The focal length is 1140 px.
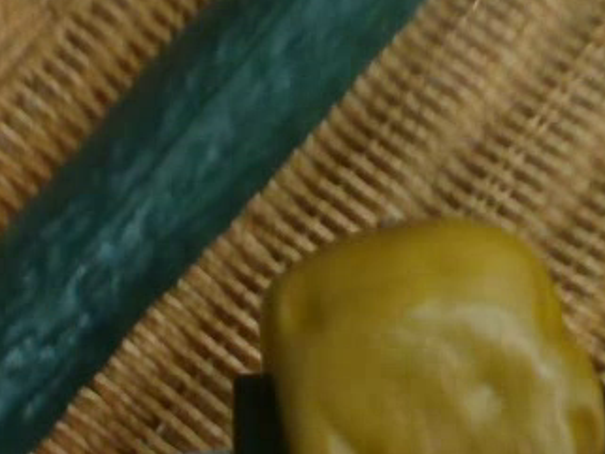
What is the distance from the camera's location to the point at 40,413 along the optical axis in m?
0.221

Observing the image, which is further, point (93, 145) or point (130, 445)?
point (130, 445)

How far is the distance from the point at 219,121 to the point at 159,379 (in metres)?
0.074

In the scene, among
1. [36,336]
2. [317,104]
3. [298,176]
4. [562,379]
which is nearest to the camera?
[562,379]

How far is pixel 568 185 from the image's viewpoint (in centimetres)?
29.4

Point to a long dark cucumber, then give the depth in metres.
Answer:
(138, 210), 0.232 metres

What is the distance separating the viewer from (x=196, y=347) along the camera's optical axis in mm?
283

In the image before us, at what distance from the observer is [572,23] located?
0.995 ft

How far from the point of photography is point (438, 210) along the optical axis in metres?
0.291

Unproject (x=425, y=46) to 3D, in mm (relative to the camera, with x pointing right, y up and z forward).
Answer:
(32, 47, 301)

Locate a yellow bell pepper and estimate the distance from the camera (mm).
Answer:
(436,398), 159 mm

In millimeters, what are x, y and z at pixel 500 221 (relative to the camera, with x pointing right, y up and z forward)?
(50, 1, 291)

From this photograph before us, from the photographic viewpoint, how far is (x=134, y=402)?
280 mm

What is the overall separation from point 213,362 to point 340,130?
0.068 metres

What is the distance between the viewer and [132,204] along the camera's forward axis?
23.2 centimetres

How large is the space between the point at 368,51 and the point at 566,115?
6.1 cm

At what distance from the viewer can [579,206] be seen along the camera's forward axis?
0.293 m

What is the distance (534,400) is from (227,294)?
0.446 feet

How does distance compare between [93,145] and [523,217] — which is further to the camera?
[523,217]
